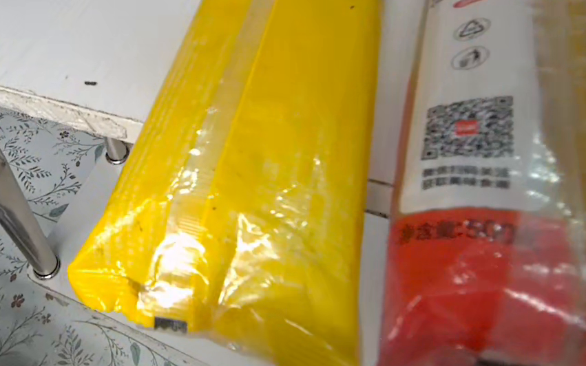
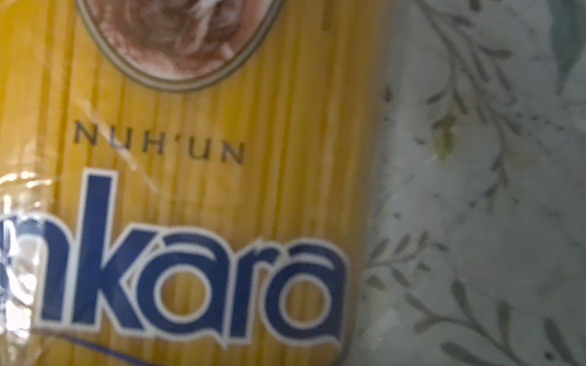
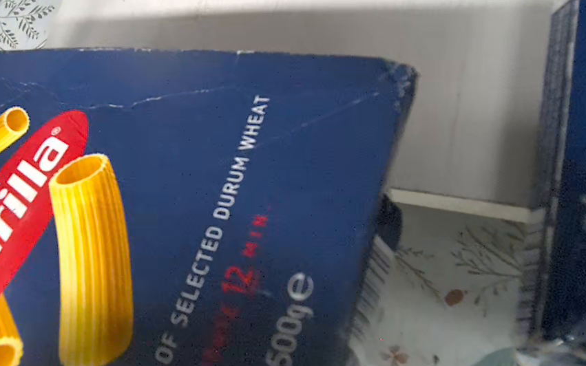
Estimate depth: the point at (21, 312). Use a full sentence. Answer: The estimated depth of the point at (21, 312) from the camera is 9.7 cm.
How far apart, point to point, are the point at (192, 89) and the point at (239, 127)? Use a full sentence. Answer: Measured point to point, the point at (192, 89) and the point at (239, 127) are 2.3 cm apart.
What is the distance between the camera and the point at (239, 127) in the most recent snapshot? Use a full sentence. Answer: From where the picture was taken, the point at (239, 127) in the most recent snapshot is about 12.2 cm away.
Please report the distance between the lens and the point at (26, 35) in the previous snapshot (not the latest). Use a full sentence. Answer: From where the picture was taken, the point at (26, 35) in the previous snapshot (not the latest) is about 6.4 cm away.
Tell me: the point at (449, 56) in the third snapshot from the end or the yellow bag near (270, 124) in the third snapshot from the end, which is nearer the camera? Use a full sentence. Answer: Checking the point at (449, 56) in the third snapshot from the end against the yellow bag near (270, 124) in the third snapshot from the end, the one with less depth is the yellow bag near (270, 124) in the third snapshot from the end.
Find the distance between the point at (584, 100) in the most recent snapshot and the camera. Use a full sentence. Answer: The depth of the point at (584, 100) in the most recent snapshot is 17.2 cm.
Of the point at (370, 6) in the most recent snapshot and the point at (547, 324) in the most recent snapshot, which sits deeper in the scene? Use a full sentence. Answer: Of the two, the point at (370, 6) in the most recent snapshot and the point at (547, 324) in the most recent snapshot, the farther is the point at (370, 6) in the most recent snapshot.
